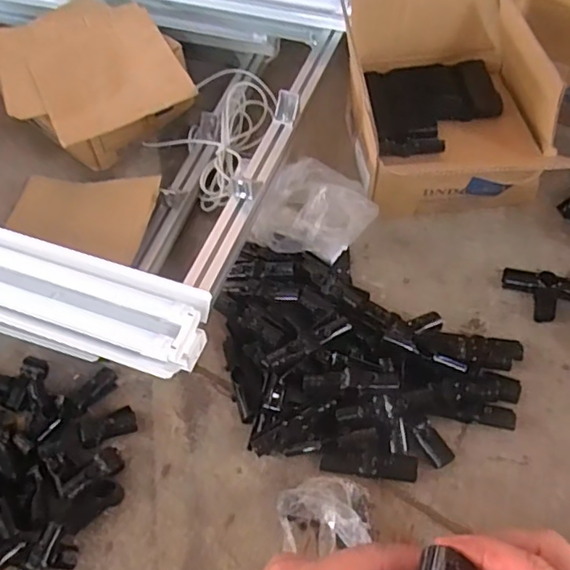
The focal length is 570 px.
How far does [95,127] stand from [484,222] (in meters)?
0.734

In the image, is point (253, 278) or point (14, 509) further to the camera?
point (253, 278)

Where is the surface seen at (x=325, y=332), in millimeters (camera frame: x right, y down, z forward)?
(57, 68, 819)

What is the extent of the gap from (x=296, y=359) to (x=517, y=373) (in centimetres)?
33.9

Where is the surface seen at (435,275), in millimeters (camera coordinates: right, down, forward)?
(256, -17, 975)

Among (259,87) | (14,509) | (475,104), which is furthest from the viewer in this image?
(259,87)

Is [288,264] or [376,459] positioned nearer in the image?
[376,459]

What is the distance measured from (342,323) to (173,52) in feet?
2.204

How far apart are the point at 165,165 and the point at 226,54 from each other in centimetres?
30.7

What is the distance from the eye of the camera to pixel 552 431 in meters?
0.817

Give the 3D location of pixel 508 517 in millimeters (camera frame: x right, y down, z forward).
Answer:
(300, 311, 768)

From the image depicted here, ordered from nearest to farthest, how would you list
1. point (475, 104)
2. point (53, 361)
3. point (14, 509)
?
point (14, 509) → point (53, 361) → point (475, 104)

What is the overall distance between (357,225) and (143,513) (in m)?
0.529

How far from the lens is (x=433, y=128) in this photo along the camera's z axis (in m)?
1.054

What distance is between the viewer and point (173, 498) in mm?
779

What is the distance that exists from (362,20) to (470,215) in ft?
1.377

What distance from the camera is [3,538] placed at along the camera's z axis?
0.720 metres

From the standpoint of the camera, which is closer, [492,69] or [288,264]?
[288,264]

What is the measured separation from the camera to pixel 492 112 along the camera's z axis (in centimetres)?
107.9

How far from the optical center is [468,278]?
0.970m

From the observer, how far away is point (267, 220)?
3.093 feet

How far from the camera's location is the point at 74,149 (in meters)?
1.052

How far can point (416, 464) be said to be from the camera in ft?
2.534
